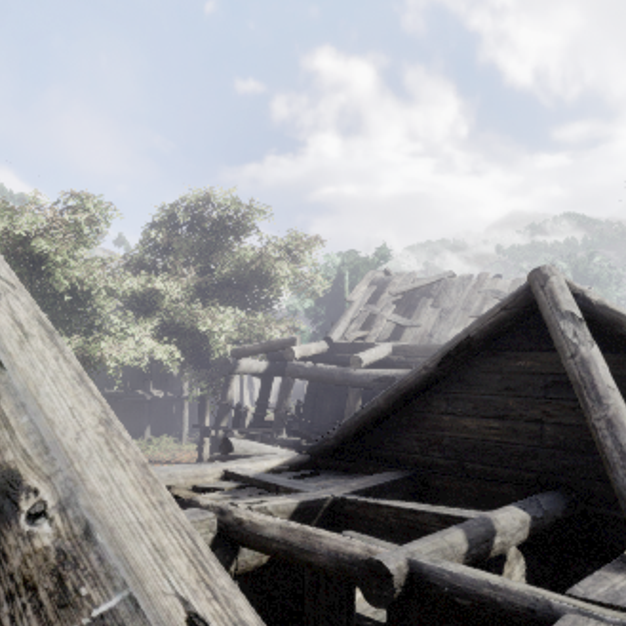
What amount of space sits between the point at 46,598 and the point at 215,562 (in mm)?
352

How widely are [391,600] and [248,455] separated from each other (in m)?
7.66

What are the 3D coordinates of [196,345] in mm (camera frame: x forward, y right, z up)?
(23770, -4708, -1287)

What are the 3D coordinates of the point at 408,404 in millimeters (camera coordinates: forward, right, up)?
(11299, 1542, -1580)

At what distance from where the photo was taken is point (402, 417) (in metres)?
11.4

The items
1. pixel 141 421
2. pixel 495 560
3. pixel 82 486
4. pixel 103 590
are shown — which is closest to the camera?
pixel 103 590

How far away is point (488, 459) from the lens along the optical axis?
34.2 ft

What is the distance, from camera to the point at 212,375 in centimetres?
2582

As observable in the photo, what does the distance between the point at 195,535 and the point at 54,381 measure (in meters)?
0.51

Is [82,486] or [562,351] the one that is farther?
[562,351]

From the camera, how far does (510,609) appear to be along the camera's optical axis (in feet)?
18.0

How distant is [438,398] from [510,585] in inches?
214

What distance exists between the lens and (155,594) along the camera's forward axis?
107 cm

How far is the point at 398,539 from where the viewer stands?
27.3ft

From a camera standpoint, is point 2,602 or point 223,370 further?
point 223,370

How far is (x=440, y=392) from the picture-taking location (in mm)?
10979

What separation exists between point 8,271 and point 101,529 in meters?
1.14

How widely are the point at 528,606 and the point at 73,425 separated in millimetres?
5085

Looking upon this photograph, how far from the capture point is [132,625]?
1024mm

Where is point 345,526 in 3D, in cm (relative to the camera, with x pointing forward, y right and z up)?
(881, 35, -292)

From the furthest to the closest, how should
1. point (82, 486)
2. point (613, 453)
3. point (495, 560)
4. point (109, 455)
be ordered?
point (495, 560), point (613, 453), point (109, 455), point (82, 486)

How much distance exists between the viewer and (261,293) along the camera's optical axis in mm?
26942
